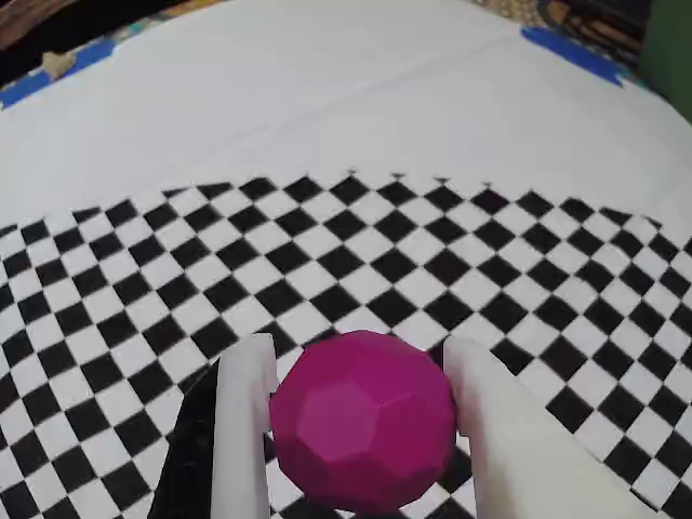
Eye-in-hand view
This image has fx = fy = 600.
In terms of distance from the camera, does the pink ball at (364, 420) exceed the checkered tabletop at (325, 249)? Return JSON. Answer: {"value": false}
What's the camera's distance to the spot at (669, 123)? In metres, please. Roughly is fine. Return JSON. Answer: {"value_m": 0.44}
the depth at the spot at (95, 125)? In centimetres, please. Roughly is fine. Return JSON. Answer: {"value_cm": 40}
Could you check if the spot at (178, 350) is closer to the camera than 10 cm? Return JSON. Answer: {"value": false}
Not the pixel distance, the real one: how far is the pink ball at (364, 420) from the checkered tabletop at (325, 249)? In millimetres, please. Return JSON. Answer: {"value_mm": 227}
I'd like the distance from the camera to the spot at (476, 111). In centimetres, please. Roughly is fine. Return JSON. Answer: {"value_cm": 42}
